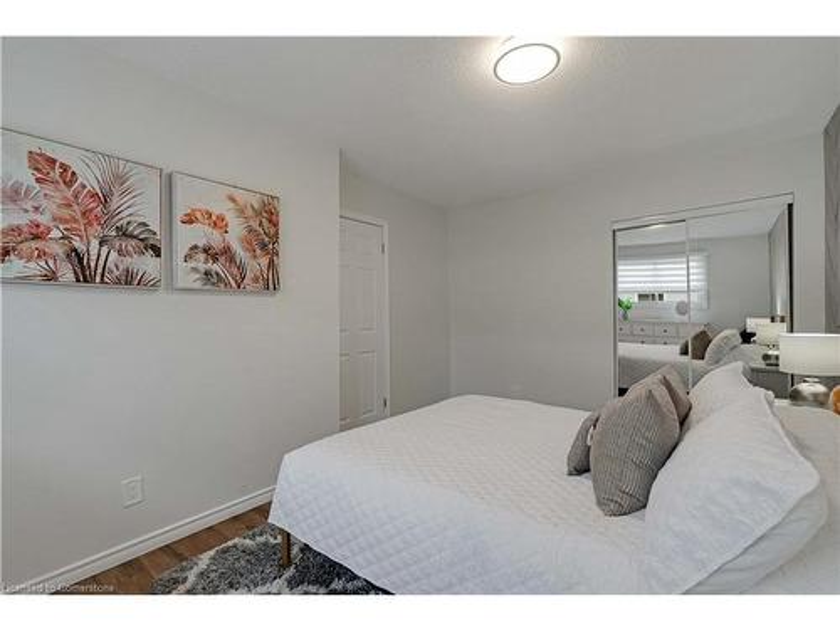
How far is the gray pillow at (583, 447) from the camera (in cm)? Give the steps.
Opposite edges: (588, 413), (577, 476)
True size: about 22.2 cm
Size in the image = sqrt((588 - 577)^2 + (476 - 413)^2) = 64 px
Focal length: about 390 px
Distance from the camera = focal length * true size / size in the image = 390 * 22.2 / 64 = 135.3 cm
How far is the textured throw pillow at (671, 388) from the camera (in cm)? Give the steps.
Opposite edges: (630, 386), (688, 415)
True size: about 23.3 cm
Size in the image = sqrt((688 - 630)^2 + (415 - 386)^2) = 65 px
Distance from the camera = focal length * true size / size in the image = 390 * 23.3 / 65 = 139.8 cm
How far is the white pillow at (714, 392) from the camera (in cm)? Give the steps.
Opposite edges: (683, 431), (752, 385)
True size: about 30.2 cm
Size in the image = sqrt((752 - 683)^2 + (431 - 385)^2) = 83 px
Distance from the camera = focal length * true size / size in the image = 390 * 30.2 / 83 = 141.9 cm
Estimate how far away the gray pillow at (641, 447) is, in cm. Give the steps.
Opposite edges: (663, 384), (598, 508)
True size: about 41.6 cm
Size in the image = sqrt((663 - 598)^2 + (508 - 384)^2) = 140 px
Distance from the camera = focal length * true size / size in the image = 390 * 41.6 / 140 = 115.9 cm
